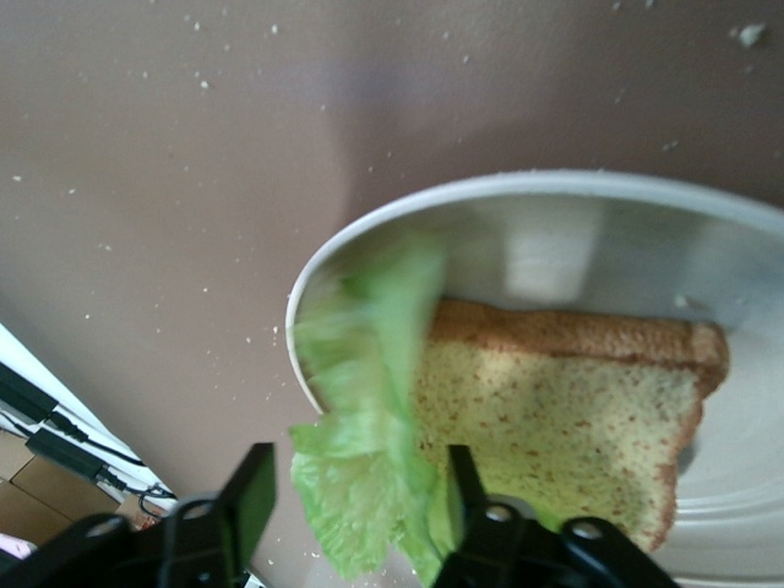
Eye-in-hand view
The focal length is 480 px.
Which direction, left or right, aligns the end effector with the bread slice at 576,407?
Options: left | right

right

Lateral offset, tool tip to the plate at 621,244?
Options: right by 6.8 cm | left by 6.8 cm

right by 6.8 cm

